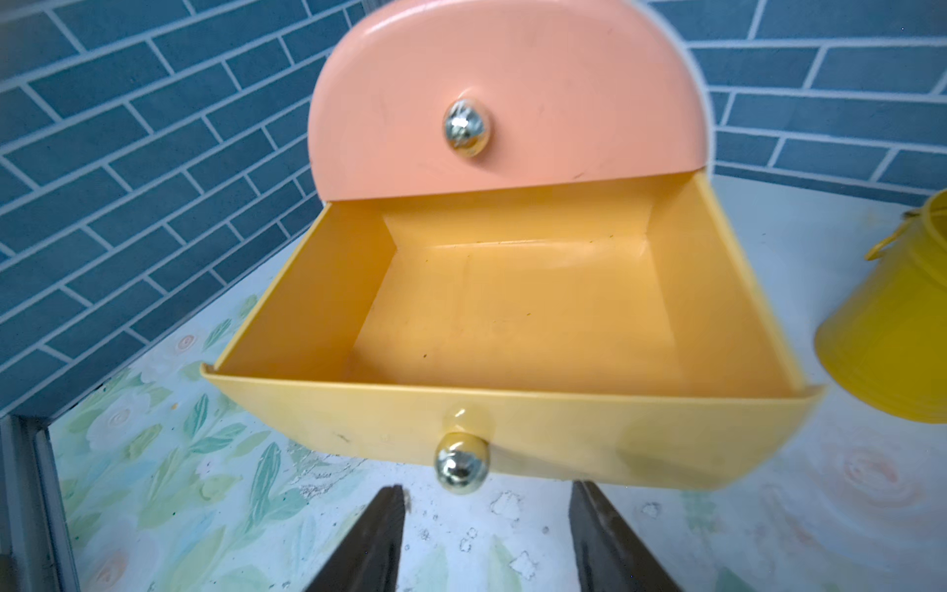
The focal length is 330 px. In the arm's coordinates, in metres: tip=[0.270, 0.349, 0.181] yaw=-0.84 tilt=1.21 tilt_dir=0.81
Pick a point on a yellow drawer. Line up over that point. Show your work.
Yellow drawer: at (513, 307)
Spot straight below the gripper: (530, 576)
Error right in the picture ≈ 0.009 m (as if seen from straight overhead; perspective puts the point's pixel left of the landing spot)
Error up in the picture ≈ 0.124 m
Picture right, in the arm's axes = (cos(yaw), sin(yaw)) = (cos(-0.84), sin(-0.84)) = (0.667, -0.745)
Picture up, in the arm's axes = (-sin(yaw), cos(yaw)) = (0.745, 0.667)
Move = error right × picture right + error up × picture up = 0.009 × (0.667, -0.745) + 0.124 × (0.745, 0.667) = (0.098, 0.076) m
New position = tip + move = (0.270, 0.349) + (0.098, 0.076) = (0.368, 0.425) m
Distance to move = √(0.098² + 0.076²) = 0.124 m
Lined up before moving (within 0.02 m)? 0.124 ≥ 0.02, so no
